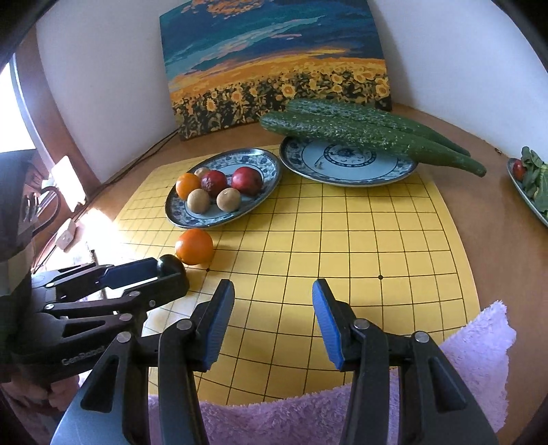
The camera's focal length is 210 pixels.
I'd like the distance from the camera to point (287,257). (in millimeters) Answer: 165 mm or so.
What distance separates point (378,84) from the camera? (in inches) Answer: The depth is 12.3 in.
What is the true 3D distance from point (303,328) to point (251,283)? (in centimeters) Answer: Approximately 5.3 cm.
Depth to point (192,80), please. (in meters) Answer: Somewhere near 0.357 m.
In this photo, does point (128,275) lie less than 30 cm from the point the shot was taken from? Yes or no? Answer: Yes.
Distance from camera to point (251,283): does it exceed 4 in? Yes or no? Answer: Yes.
